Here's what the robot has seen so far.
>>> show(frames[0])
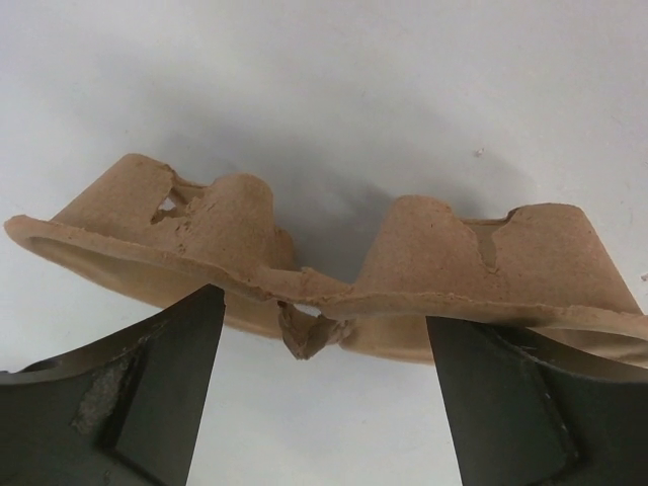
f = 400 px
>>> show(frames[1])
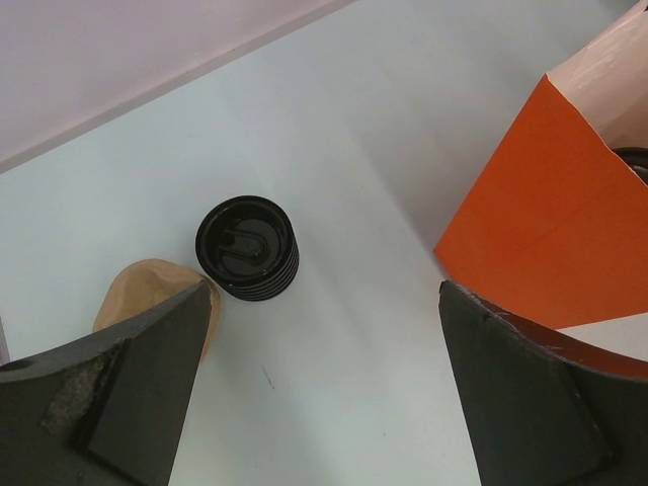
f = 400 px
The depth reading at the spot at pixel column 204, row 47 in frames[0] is seventeen centimetres.
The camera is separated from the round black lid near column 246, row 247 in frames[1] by thirty-seven centimetres.
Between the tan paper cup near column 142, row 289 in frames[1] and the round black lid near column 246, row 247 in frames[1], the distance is eleven centimetres.
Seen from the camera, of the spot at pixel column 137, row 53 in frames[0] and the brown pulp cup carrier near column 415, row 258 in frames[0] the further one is the spot at pixel column 137, row 53 in frames[0].
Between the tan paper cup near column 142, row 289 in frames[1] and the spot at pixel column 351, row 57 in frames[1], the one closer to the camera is the tan paper cup near column 142, row 289 in frames[1].
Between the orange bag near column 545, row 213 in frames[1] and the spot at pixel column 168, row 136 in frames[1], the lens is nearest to the orange bag near column 545, row 213 in frames[1].
